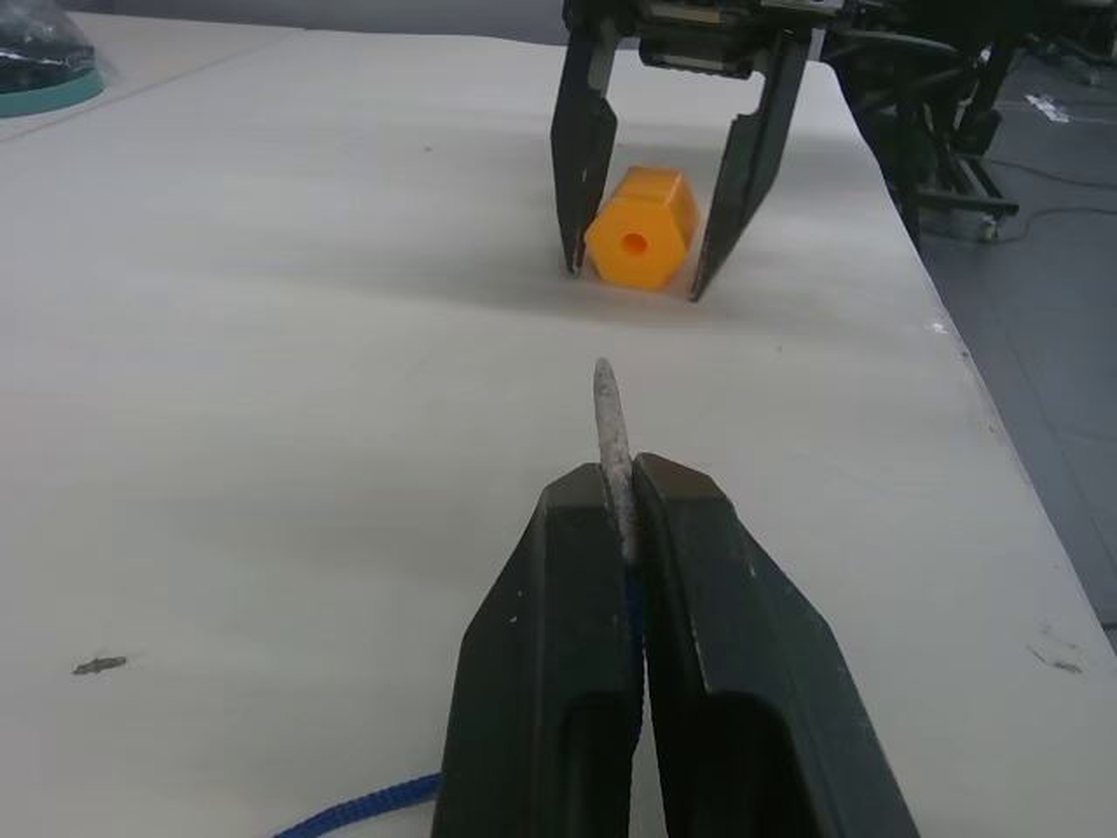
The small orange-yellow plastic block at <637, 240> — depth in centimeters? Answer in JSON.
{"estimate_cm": 21.2}
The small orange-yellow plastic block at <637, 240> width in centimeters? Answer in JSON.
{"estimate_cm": 2.8}
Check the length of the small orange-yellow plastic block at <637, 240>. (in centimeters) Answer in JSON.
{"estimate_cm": 4.0}
